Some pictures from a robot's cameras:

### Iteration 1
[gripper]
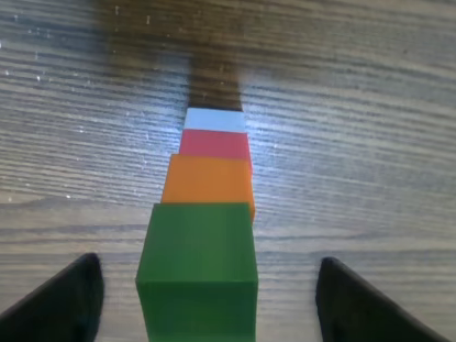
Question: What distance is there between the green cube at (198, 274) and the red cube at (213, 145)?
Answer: About 62 mm, straight-line.

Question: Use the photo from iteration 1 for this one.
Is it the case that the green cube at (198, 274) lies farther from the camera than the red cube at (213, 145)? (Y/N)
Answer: N.


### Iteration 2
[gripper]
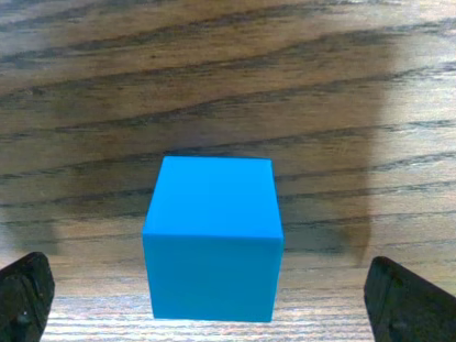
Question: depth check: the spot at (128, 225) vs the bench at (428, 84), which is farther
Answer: The spot at (128, 225), it's more distant.

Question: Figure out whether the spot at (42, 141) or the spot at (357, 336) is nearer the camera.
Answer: I'd say the spot at (42, 141).

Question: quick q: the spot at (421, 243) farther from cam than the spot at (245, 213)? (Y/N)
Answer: Y.

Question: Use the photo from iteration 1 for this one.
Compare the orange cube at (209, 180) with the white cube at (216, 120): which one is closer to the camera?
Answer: Should be the orange cube.

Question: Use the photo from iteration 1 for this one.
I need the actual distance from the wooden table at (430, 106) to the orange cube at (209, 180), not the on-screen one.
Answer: It's about 119 mm.

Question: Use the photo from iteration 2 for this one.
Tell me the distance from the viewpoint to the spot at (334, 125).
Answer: The camera is 80 mm from the spot at (334, 125).

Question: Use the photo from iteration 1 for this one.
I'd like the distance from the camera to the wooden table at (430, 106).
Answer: Approximately 167 mm.

